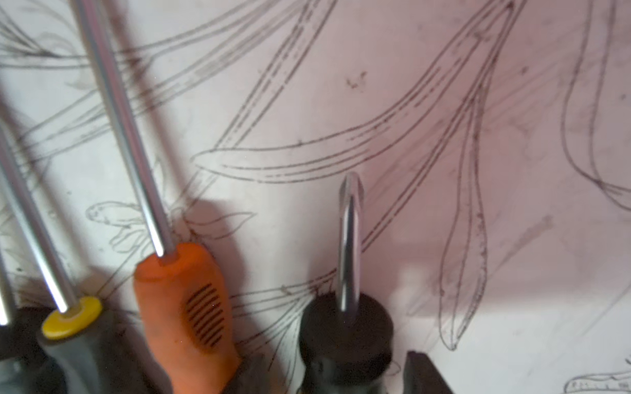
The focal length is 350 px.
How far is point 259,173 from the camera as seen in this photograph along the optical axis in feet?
0.296

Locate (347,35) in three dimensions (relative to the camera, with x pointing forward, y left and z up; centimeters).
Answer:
(7.3, -0.7, 3.2)

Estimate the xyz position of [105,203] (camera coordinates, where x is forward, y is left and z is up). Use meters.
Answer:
(0.100, 0.058, -0.001)

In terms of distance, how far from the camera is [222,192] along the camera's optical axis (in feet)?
0.309

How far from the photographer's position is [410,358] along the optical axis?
0.301 ft

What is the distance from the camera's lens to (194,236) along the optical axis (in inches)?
4.03

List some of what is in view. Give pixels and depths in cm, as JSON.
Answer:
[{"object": "table", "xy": [545, 89], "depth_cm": 7.3}]

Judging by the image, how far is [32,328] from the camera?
11.3cm

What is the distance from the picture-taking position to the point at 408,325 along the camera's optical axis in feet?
0.361

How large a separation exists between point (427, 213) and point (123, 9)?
84mm

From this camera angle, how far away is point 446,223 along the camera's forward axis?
9.2 cm

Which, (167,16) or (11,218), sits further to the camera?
(11,218)

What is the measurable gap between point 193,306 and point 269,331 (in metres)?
0.034

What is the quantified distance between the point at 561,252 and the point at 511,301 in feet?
0.065

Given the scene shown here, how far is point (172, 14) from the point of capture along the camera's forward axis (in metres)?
0.074

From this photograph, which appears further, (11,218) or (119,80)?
(11,218)

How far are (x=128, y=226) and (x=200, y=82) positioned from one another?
4.7cm

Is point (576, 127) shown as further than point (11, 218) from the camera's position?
No
